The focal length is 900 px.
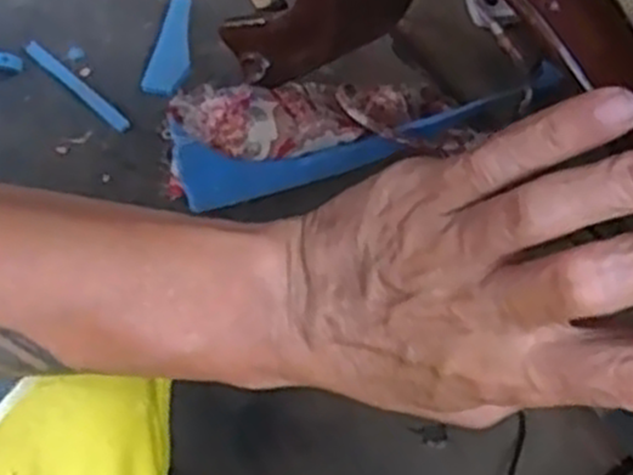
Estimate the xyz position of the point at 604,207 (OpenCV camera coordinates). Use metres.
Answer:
(0.080, -0.008, 0.249)

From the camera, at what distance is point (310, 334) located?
0.317 metres

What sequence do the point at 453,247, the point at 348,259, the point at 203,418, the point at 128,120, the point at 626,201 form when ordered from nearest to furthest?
the point at 626,201 < the point at 453,247 < the point at 348,259 < the point at 203,418 < the point at 128,120

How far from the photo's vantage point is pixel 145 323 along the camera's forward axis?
30.8cm

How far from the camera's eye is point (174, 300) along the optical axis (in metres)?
0.310

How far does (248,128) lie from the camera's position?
0.865 meters

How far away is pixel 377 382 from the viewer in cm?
31.9

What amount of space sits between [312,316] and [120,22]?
789mm

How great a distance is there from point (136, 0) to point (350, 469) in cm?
58.5

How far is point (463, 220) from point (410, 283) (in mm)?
29

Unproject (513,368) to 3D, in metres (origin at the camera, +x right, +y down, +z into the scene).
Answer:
(0.061, 0.041, 0.282)

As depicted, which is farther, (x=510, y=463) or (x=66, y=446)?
(x=510, y=463)

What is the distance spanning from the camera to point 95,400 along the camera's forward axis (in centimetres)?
34.0

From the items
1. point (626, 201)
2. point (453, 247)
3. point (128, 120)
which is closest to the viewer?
point (626, 201)

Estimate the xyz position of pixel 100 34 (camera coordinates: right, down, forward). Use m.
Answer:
(-0.246, -0.231, 1.024)

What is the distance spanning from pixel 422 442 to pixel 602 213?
55.5cm

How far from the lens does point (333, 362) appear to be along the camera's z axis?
0.320 metres

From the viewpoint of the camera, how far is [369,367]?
12.43 inches

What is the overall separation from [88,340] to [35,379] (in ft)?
0.106

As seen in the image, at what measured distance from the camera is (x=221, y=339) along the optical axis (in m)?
0.316

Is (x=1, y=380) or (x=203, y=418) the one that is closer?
(x=1, y=380)

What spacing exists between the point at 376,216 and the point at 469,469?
1.704ft

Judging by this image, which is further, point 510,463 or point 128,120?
point 128,120
